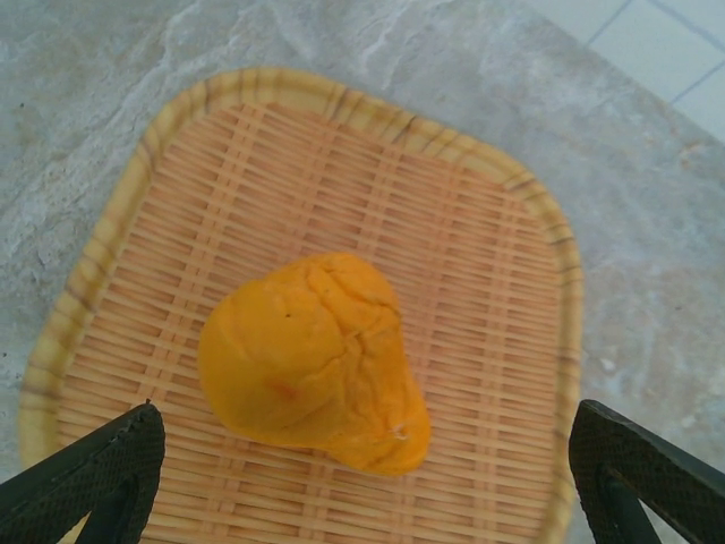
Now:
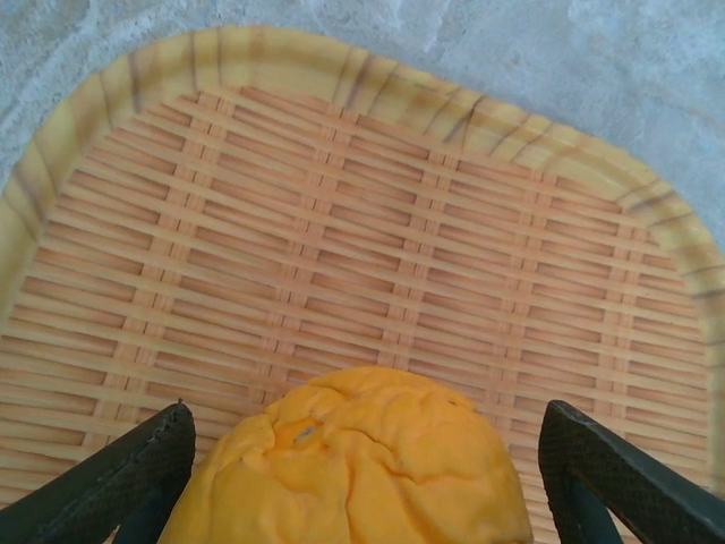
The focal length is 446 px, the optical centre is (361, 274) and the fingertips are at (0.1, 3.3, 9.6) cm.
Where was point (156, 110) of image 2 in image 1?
[217, 113]
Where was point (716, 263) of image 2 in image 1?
[561, 222]
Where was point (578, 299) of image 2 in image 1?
[478, 244]
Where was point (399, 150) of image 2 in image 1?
[364, 146]
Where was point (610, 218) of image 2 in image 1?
[497, 194]
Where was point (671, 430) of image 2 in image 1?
[533, 322]
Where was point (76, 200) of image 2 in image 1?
[171, 161]
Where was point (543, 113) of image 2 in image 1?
[454, 129]
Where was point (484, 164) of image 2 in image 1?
[417, 157]
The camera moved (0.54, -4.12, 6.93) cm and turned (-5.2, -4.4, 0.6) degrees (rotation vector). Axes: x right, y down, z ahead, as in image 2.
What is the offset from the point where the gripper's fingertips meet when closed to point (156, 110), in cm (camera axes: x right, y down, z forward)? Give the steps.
In image 1: (217, 113)
Lens distortion: small
Without the rotation = (217, 113) rotated by (5.2, 4.4, -0.6) degrees = (247, 71)
Disparity in x = 247 − 156 = 91 px
Pixels from centre = 247 − 361 = -114 px
Depth = (focal length × move right − pixels from centre × move ahead) ÷ disparity = (446 × 0.54 − (-114) × 6.93) ÷ 91 = (240.84 − (-790.02)) ÷ 91 = 1030.86 ÷ 91 = 11.3 cm
Right of the camera = (x − centre x) × depth ÷ focal length = (156 − 361) × 11.3 ÷ 446 = -5.2 cm
Down from the camera = (y − centre y) × depth ÷ focal length = (110 − 274) × 11.3 ÷ 446 = -4.2 cm
From the fingertips = (right, down, depth) − fingertips = (-5.2, -4.2, 11.3) − (0.1, 3.3, 9.6) = (-5.3, -7.5, 1.7) cm
Between the fingers? no
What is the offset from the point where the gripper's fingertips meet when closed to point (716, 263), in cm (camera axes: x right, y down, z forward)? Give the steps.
In image 1: (561, 222)
Lens distortion: small
Without the rotation = (561, 222) rotated by (5.2, 4.4, -0.6) degrees = (606, 175)
Disparity in x = 606 − 716 = -110 px
Pixels from centre = 606 − 361 = 245 px
Depth = (focal length × move right − pixels from centre × move ahead) ÷ disparity = (446 × 0.54 − 245 × 6.93) ÷ (-110) = (240.84 − 1697.85) ÷ (-110) = -1457.01 ÷ (-110) = 13.2 cm
Right of the camera ≈ 10.7 cm
Down from the camera ≈ -0.3 cm
From the fingertips = (right, down, depth) − fingertips = (10.7, -0.3, 13.2) − (0.1, 3.3, 9.6) = (10.6, -3.6, 3.6) cm
Between the fingers? no
